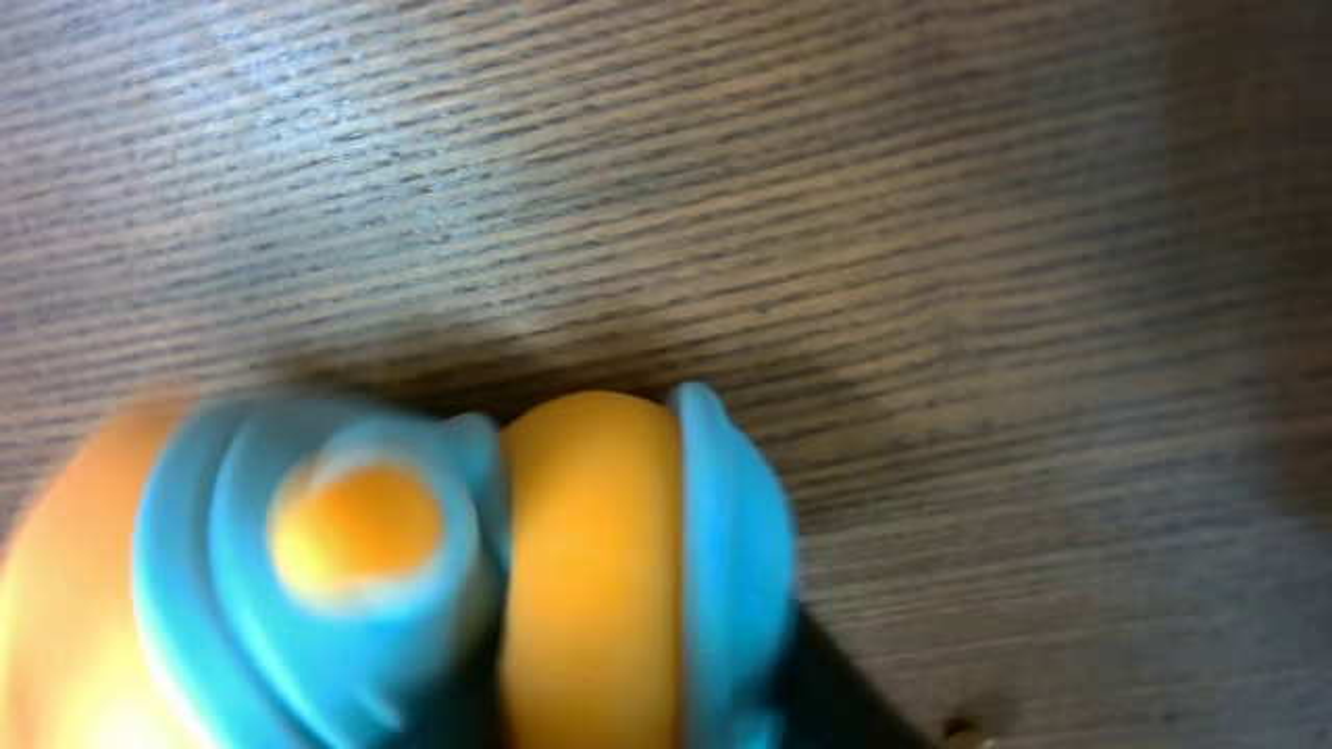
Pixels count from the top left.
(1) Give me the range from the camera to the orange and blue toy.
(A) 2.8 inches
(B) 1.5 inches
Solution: (A)
